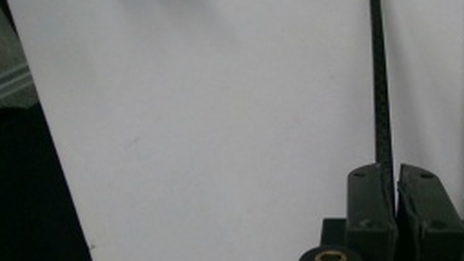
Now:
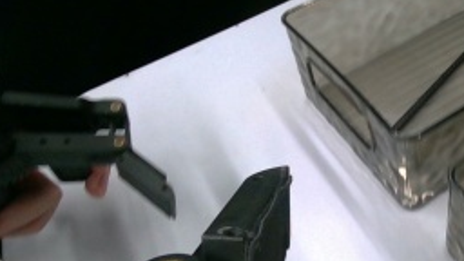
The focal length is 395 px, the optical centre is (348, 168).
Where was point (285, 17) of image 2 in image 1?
out of view
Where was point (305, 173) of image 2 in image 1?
out of view
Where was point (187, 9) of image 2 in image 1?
out of view
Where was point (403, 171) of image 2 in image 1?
out of view
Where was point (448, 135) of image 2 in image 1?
out of view
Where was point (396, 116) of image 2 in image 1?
out of view
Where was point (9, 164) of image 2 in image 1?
out of view
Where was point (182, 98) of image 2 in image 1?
out of view
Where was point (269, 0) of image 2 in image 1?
out of view
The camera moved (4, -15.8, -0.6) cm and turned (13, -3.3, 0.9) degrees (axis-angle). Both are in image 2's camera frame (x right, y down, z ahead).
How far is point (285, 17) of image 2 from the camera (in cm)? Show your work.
Match in image 1: out of view, so can't triangulate
Estimated depth ≈ 28.6 cm
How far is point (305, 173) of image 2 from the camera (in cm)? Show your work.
Match in image 1: out of view, so can't triangulate
Estimated depth ≈ 29.6 cm
